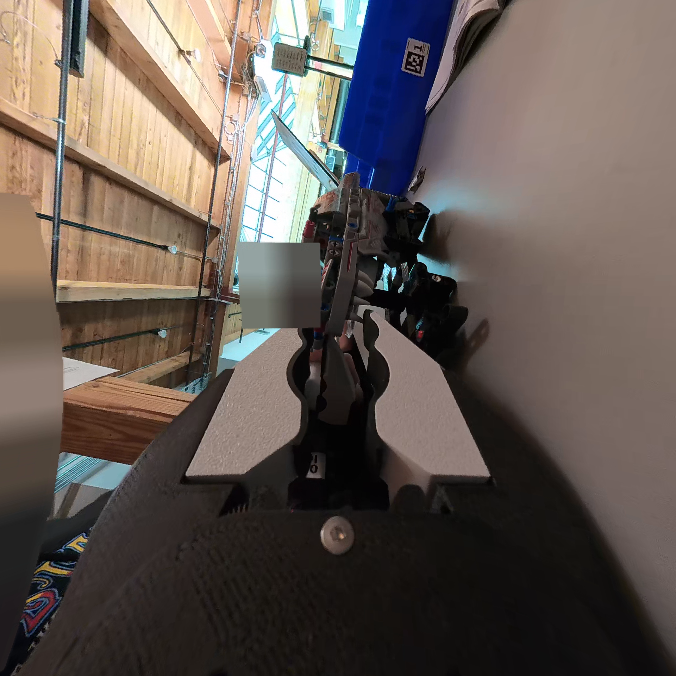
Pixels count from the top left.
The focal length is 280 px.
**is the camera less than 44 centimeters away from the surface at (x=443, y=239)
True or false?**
true

